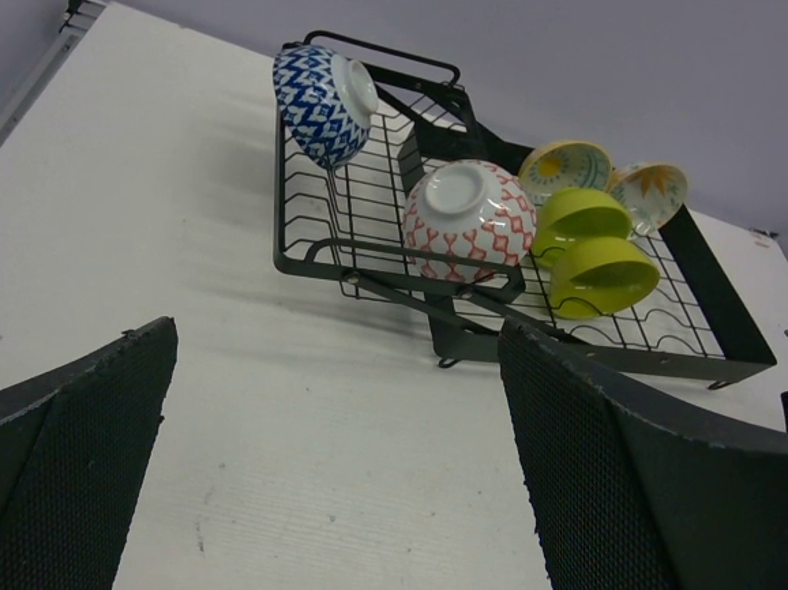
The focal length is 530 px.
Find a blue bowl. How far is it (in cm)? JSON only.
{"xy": [326, 91], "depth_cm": 43.6}
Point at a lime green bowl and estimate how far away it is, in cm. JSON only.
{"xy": [601, 275], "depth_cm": 57.5}
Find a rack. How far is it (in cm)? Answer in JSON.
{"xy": [693, 330], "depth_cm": 64.3}
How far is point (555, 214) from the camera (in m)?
0.579
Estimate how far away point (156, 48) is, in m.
0.633
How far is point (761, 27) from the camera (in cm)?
62.8
